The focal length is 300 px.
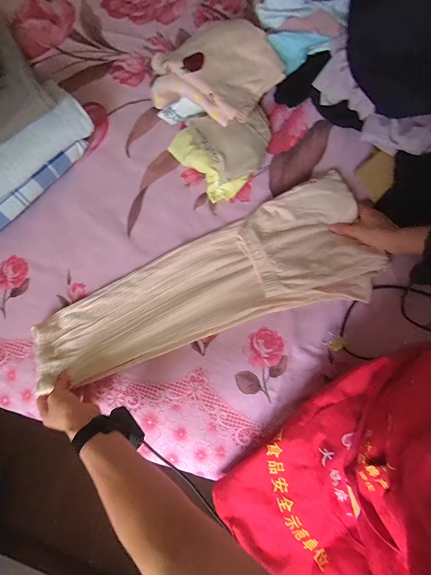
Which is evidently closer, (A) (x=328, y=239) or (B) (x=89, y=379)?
(B) (x=89, y=379)

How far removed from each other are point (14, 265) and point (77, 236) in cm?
14.7

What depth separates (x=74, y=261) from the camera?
63.4 cm

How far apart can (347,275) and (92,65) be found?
0.78 metres

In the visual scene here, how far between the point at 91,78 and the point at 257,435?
88.7cm

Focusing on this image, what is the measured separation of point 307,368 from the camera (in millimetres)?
569

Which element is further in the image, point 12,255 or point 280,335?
point 12,255

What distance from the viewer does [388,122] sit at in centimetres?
57.2

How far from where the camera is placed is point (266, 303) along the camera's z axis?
1.903 ft

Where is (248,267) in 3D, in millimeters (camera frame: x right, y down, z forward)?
(66, -39, 597)

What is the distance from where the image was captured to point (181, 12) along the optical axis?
773mm

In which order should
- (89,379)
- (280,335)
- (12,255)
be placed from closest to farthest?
(89,379), (280,335), (12,255)

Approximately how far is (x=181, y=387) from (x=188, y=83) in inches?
23.20

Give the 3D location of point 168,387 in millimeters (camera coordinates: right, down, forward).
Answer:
(-89, 189, 568)

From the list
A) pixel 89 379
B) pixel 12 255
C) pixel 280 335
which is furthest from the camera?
pixel 12 255

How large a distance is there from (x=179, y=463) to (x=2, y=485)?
87.5 cm

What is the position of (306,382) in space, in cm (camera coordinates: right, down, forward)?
(17.2, 17.9, 56.5)

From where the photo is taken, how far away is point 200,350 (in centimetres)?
58.0

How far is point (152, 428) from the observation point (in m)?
0.55

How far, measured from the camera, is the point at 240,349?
578 millimetres

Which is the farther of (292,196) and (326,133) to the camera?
(326,133)

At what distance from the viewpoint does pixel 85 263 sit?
2.073ft

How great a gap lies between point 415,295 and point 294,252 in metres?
0.25
